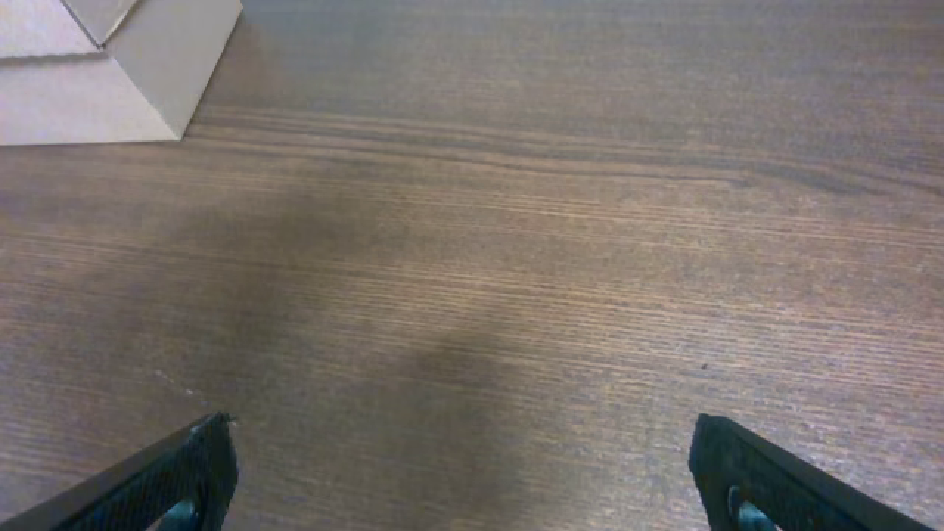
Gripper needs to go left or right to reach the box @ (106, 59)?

left

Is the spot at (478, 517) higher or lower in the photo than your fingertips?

lower

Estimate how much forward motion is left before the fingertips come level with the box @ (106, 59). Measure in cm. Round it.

18

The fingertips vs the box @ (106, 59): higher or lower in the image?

lower

